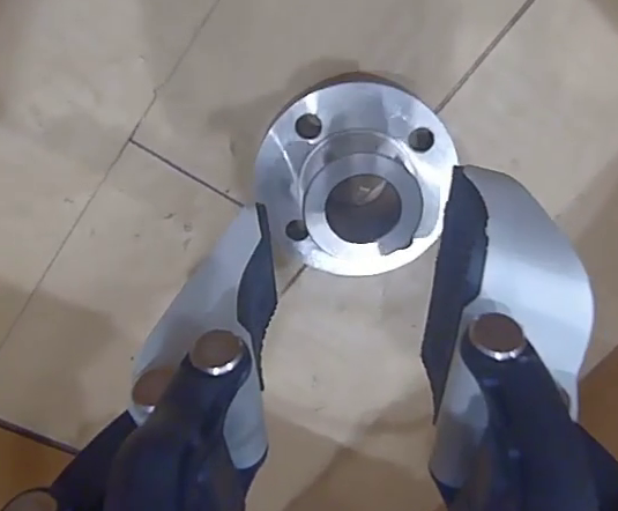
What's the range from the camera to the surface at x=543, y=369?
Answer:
around 0.082 m
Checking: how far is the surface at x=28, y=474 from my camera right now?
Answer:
around 0.187 m
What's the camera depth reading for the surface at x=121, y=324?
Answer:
around 0.177 m
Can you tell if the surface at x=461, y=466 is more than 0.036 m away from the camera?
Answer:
yes
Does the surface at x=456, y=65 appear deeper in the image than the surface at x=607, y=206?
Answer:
no
